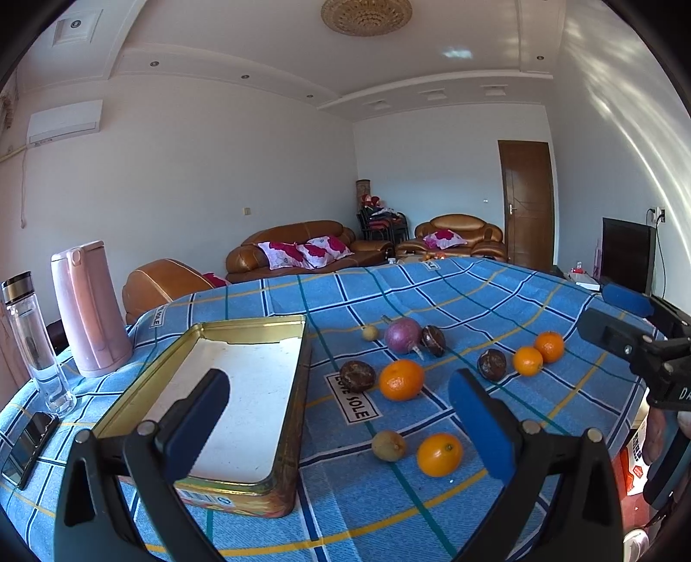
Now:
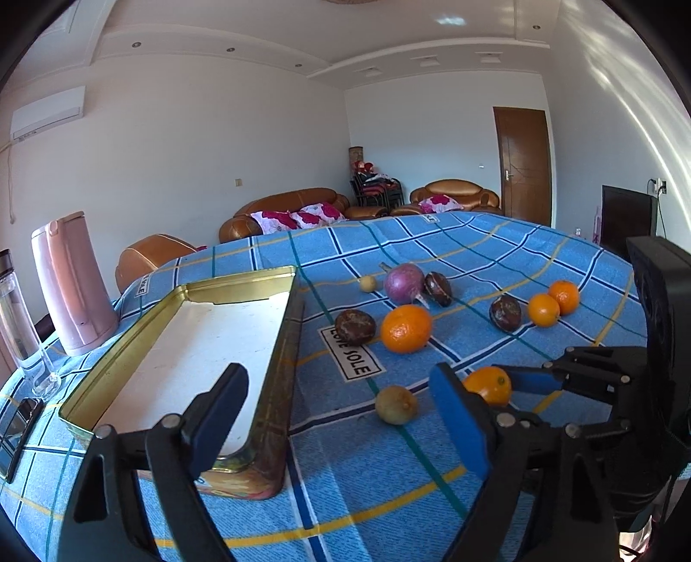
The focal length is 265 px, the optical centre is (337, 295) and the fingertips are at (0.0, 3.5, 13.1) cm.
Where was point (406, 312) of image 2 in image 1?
[402, 366]
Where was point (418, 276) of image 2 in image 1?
[415, 330]
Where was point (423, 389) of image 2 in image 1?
[413, 433]
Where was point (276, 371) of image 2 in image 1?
[291, 416]
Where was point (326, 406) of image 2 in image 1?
[330, 444]
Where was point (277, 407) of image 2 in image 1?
[291, 445]
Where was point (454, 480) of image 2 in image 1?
[432, 507]
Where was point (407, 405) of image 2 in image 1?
[397, 446]
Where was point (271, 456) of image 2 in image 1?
[287, 483]
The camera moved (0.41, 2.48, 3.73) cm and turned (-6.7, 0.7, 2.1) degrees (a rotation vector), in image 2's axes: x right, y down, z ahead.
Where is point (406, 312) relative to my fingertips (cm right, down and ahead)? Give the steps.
Match in image 1: (402, 366)
Lens distortion: too large to triangulate
Depth ≈ 22.7 cm
Right of the camera = (x − centre x) × depth ÷ focal length = (406 − 337) × 22.7 ÷ 265 = 5.9 cm
Down from the camera = (y − centre y) × depth ÷ focal length = (312 − 295) × 22.7 ÷ 265 = 1.5 cm
Offset = (right, down, depth) − fingertips = (5.9, 1.5, 22.7) − (0.0, 3.5, 13.1) = (5.9, -2.0, 9.6) cm
If I closed now, would that point be between the fingertips? no
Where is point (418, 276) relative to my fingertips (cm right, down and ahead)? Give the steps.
Match in image 1: (415, 330)
Lens distortion: too large to triangulate
Depth ≈ 29.8 cm
Right of the camera ≈ 9.4 cm
Down from the camera ≈ -2.3 cm
Offset = (right, down, depth) − fingertips = (9.4, -2.3, 29.8) − (0.0, 3.5, 13.1) = (9.4, -5.8, 16.7) cm
If I closed now, would that point be between the fingertips? no
